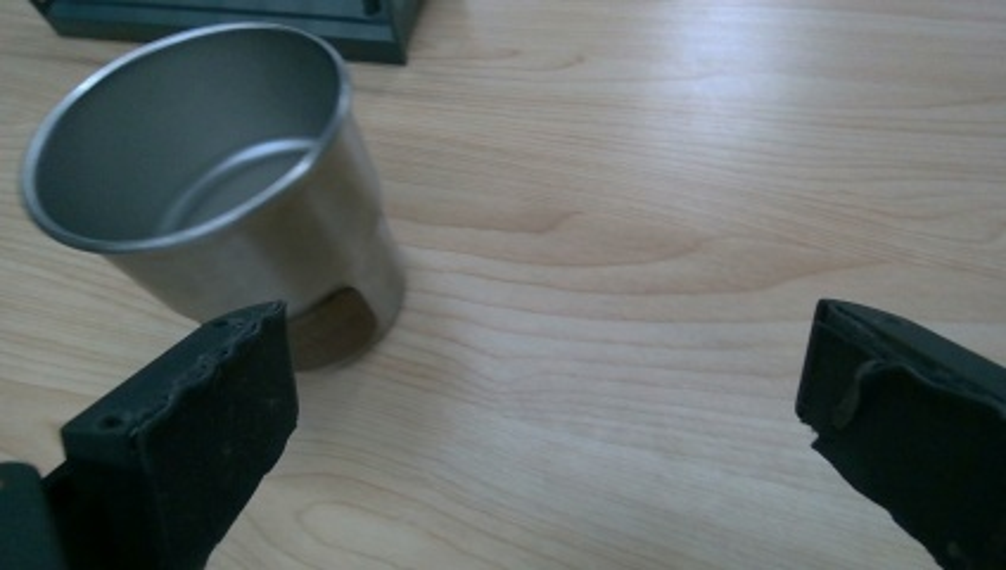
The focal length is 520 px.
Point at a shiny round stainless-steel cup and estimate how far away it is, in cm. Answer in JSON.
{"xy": [200, 176], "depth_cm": 16.7}
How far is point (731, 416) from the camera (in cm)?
15.7
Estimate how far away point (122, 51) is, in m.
0.296
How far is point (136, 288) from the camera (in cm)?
20.4
